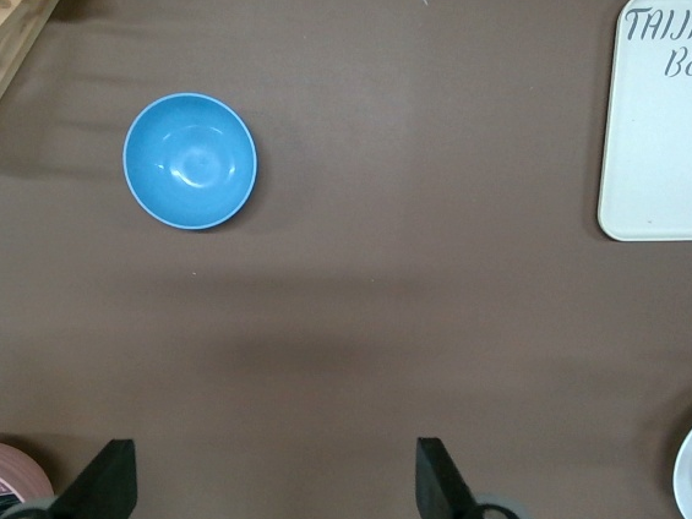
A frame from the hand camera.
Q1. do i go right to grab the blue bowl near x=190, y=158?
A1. No

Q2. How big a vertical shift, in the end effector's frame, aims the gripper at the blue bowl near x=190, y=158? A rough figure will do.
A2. 0.15 meters up

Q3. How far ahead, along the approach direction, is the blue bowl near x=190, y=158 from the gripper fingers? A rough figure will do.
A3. About 0.37 meters

